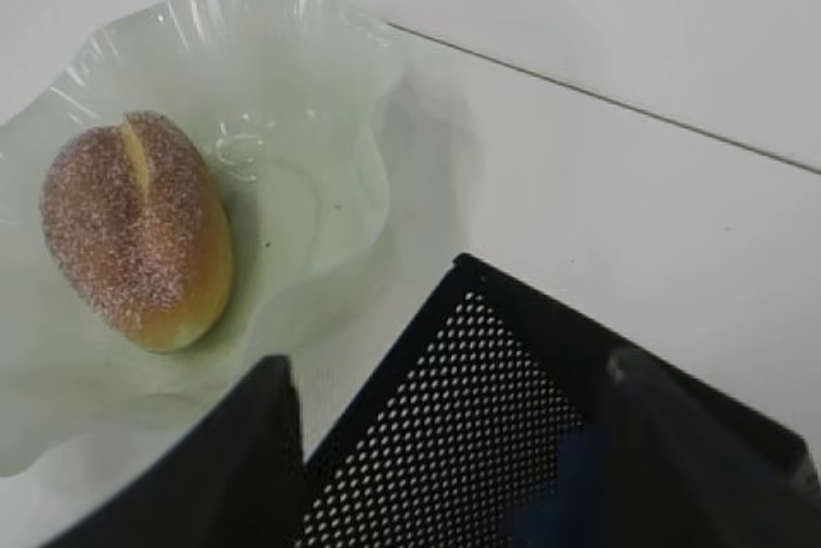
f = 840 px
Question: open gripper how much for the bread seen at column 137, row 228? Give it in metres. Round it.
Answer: 0.06 m

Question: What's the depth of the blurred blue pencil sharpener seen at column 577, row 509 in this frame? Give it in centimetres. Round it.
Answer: 21 cm

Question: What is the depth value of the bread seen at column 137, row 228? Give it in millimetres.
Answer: 305 mm

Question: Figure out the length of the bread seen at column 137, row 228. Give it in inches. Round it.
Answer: 4 in

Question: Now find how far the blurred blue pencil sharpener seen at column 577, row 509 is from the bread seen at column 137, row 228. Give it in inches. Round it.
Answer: 7 in

